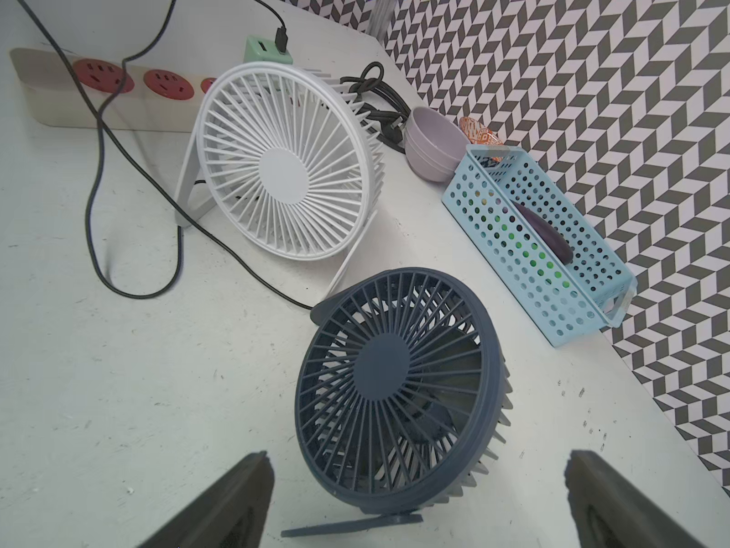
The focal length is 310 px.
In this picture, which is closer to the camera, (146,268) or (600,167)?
(146,268)

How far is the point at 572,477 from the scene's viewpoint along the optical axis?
0.081 m

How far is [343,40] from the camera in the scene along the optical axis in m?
0.697

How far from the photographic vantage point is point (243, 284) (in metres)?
0.270

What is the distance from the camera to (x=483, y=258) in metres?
0.447

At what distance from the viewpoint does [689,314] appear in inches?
15.64

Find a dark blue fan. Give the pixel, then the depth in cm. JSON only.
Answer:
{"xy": [396, 379], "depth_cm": 15.9}

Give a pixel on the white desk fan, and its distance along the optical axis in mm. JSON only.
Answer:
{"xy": [287, 170], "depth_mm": 233}

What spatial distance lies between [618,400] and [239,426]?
0.493 m

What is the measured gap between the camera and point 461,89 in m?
0.626

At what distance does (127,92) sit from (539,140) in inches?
22.49

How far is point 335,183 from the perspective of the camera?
0.750 ft

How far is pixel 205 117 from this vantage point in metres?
0.225

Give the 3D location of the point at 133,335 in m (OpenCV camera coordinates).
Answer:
(-0.151, 0.038, 0.217)

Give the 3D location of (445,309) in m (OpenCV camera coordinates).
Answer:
(0.046, 0.018, 0.165)

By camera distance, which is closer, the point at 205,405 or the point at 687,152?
the point at 205,405

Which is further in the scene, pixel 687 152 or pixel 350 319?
pixel 687 152

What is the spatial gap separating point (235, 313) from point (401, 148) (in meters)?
0.380

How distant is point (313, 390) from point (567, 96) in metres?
0.579
